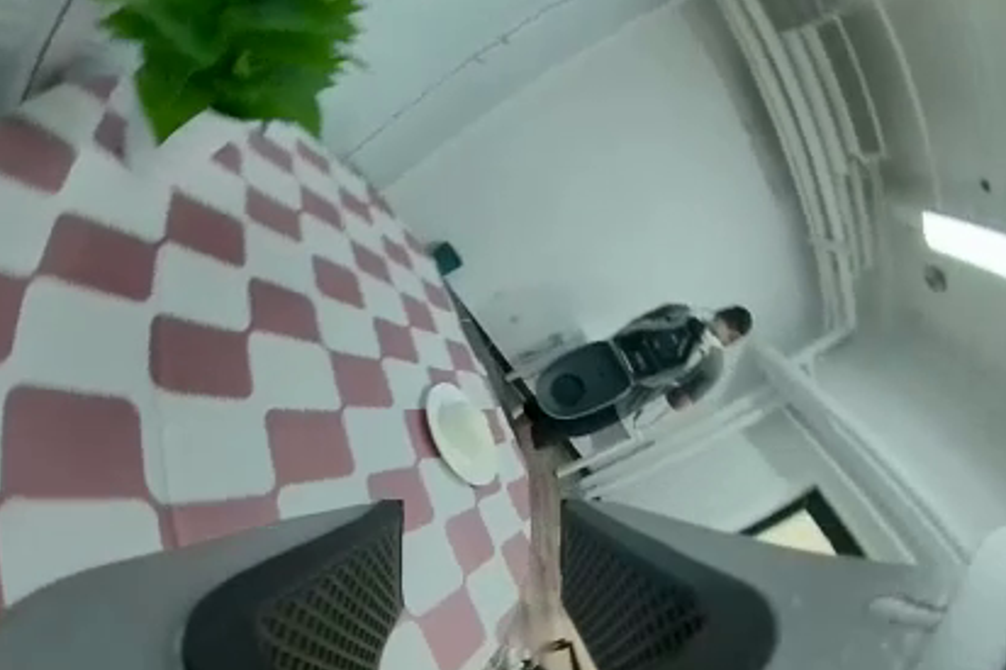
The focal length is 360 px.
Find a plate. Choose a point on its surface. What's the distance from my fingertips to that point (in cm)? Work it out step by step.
Where the fingertips would meet: at (518, 497), depth ≈ 11.0 cm
Plate: at (461, 434), depth ≈ 51.6 cm
Ahead = object depth - fingertip depth = 51.6 - 11.0 = 40.6 cm
Right of the fingertips ≈ -5.4 cm
Down from the fingertips ≈ 10.0 cm
Total distance = √(ahead² + right² + down²) = √(40.6² + (-5.4)² + 10.0²) = 42.2 cm
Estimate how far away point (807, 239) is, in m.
2.577
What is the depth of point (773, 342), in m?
3.010
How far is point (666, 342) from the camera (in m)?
1.694
